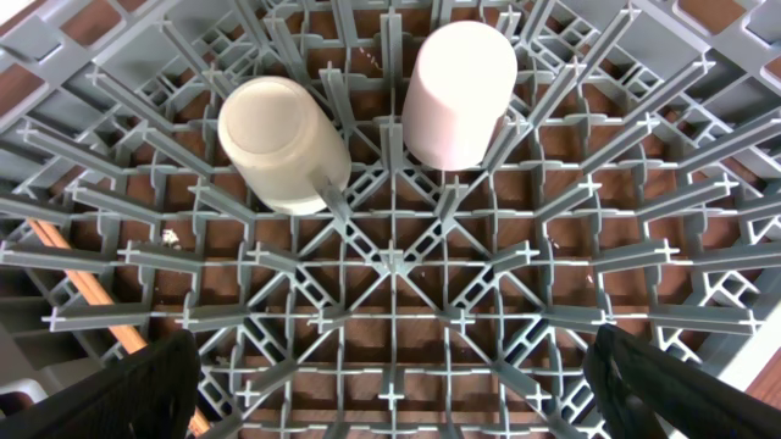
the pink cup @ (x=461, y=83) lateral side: right
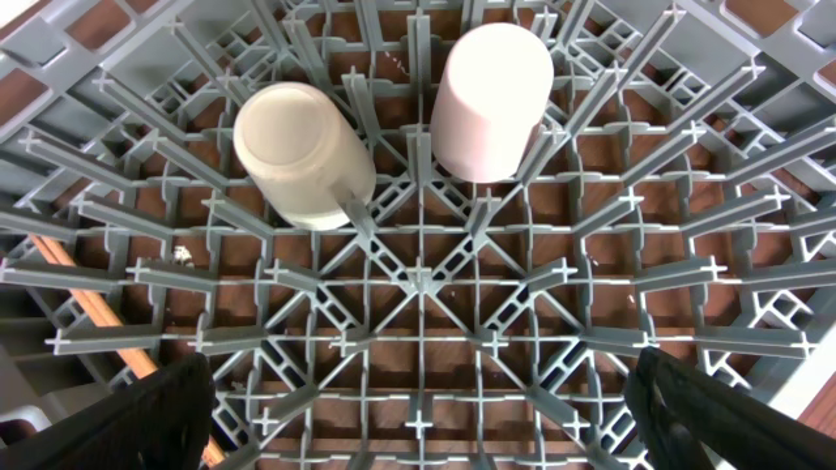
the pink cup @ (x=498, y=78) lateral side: right
